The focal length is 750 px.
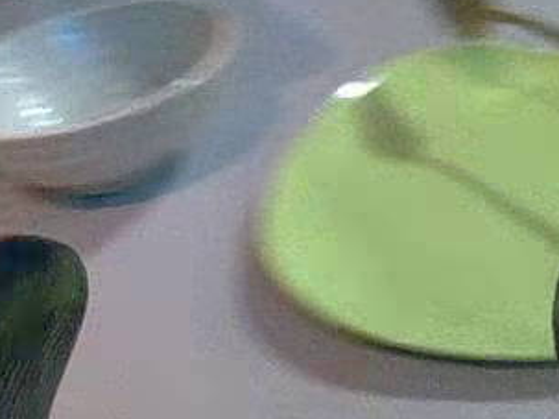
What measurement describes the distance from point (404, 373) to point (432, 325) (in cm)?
1.9

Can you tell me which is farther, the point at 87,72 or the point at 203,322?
the point at 87,72

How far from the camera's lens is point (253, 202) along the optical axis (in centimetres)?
34.9

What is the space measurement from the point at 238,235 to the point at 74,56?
0.168 metres

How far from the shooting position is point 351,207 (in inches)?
12.74

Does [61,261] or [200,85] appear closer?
[61,261]

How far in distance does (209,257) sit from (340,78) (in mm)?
163

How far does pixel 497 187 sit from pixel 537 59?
4.16 inches

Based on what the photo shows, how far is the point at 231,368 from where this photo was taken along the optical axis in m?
0.267

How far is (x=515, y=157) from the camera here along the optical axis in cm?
33.6

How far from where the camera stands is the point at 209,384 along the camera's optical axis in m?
0.262

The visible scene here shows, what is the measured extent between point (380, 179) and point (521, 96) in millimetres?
91

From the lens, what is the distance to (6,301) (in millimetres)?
76

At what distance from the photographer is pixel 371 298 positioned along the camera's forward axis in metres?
0.273

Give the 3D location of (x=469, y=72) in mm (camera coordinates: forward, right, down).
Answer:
(395, 99, -71)

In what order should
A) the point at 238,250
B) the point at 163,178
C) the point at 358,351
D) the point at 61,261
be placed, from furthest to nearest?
the point at 163,178
the point at 238,250
the point at 358,351
the point at 61,261

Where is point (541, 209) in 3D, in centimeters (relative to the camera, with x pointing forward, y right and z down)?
(30.5, 10.5, 0.0)

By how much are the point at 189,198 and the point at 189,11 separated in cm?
11.1

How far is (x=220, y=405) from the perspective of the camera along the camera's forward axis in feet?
0.832

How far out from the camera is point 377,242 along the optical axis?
11.88 inches

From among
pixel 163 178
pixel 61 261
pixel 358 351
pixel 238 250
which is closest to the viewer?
pixel 61 261

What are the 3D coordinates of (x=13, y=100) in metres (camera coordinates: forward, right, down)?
(0.400, -0.144, -0.059)

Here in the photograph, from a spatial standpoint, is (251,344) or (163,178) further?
(163,178)
